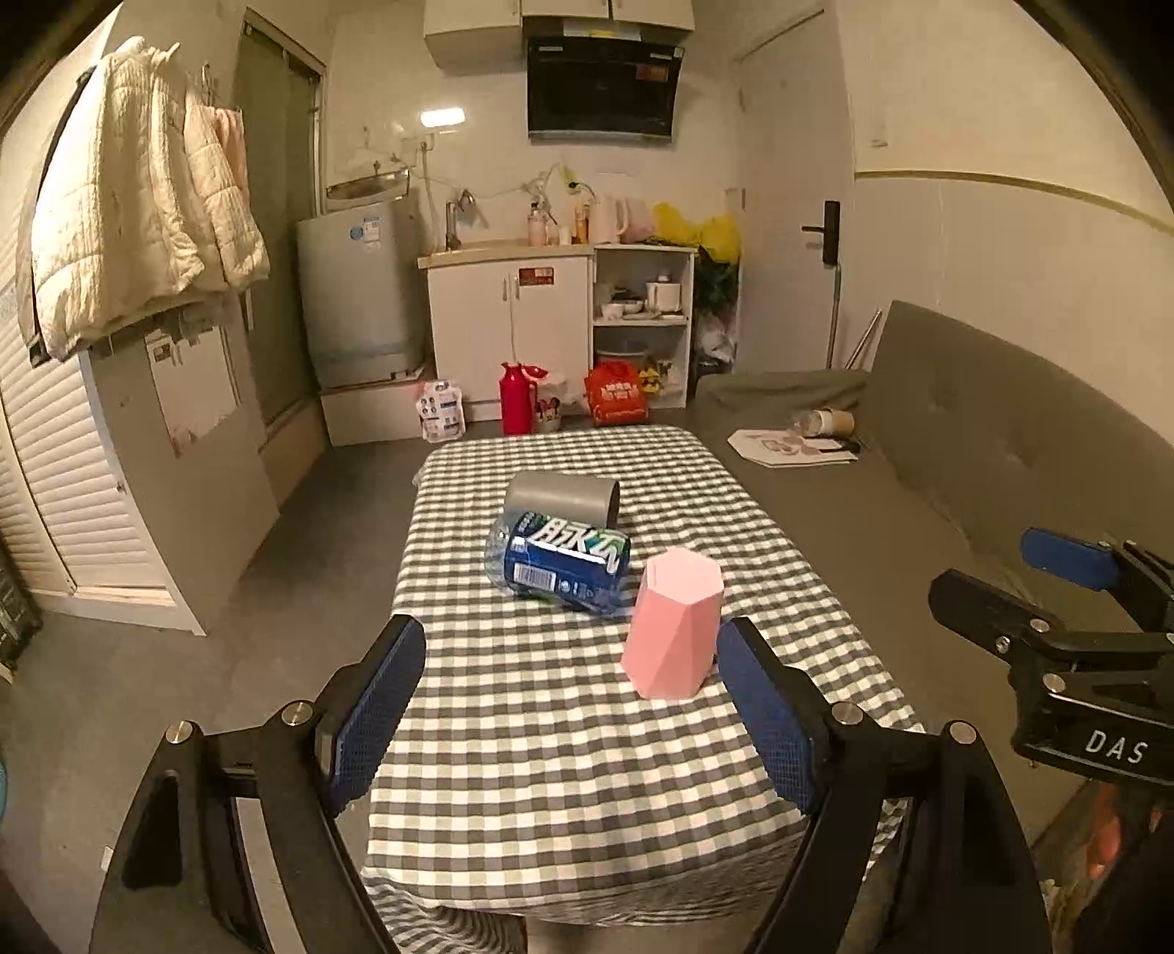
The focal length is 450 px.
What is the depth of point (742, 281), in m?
1.996
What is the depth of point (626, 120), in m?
1.606
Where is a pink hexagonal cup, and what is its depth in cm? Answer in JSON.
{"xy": [670, 647], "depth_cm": 26.6}
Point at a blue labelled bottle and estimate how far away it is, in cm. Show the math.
Pixel: (536, 555)
Opposite edges: (486, 545), (625, 576)
Span in pixels = sqrt((625 - 486)^2 + (576 - 545)^2) = 142 px
Real span ≈ 11.3 cm
Distance = focal length * real span / span in pixels = 450 * 11.3 / 142 = 35.8 cm
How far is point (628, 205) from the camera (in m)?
1.804
